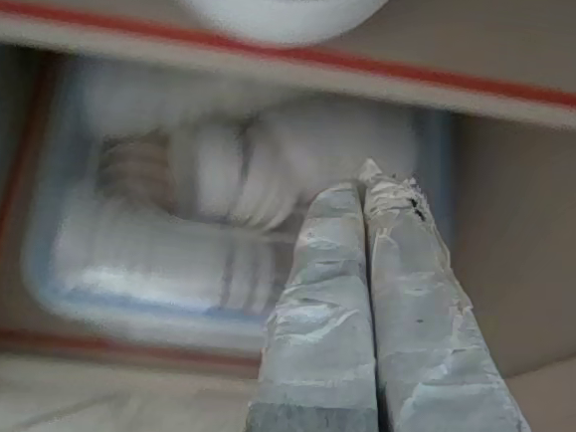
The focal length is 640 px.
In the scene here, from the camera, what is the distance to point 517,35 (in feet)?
1.047

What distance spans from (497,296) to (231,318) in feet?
0.603

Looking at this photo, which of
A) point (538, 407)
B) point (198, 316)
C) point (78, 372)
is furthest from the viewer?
point (78, 372)

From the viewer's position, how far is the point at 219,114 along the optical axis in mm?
536

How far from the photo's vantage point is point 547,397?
13.71 inches

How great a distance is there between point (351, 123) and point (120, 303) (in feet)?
0.771

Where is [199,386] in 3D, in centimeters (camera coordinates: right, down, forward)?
(-8.3, 16.3, 61.3)

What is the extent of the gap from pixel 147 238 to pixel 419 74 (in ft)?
0.814

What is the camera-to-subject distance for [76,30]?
0.956 feet

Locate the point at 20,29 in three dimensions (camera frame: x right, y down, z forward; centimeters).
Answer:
(-11.9, -8.3, 29.3)

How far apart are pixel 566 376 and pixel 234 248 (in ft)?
0.820

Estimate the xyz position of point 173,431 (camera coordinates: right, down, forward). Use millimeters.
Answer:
(-122, 233, 694)

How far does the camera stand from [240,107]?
54.2 centimetres

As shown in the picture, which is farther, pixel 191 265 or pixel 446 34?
pixel 191 265

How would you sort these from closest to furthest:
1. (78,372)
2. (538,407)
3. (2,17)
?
(2,17) → (538,407) → (78,372)

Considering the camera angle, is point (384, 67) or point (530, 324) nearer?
point (384, 67)

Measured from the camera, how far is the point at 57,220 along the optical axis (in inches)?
18.31

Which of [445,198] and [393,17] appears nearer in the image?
[393,17]

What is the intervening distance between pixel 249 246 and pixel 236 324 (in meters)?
0.066

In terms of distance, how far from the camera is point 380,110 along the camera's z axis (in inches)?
21.69

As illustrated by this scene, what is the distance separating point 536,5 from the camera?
0.329 metres

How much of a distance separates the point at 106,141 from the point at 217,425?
34.4cm

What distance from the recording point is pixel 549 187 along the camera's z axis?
0.379 m
